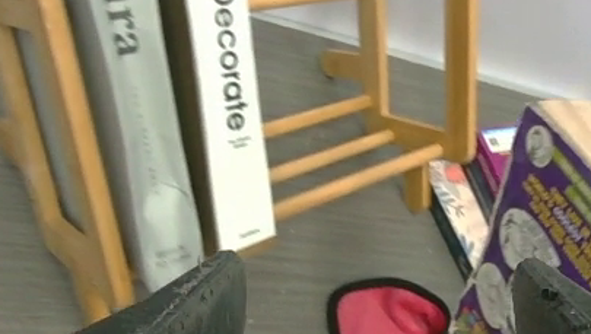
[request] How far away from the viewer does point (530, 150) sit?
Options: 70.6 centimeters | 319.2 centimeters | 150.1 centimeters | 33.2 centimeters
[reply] 33.2 centimeters
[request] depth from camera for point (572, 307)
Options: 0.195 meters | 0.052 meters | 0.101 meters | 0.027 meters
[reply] 0.101 meters
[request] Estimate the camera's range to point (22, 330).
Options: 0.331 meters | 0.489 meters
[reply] 0.489 meters
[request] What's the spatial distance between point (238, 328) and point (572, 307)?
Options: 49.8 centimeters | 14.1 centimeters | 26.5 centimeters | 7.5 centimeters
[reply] 7.5 centimeters
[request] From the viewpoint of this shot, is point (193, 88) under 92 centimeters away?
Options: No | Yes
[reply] Yes
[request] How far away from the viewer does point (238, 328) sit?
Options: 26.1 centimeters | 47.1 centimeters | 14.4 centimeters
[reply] 14.4 centimeters
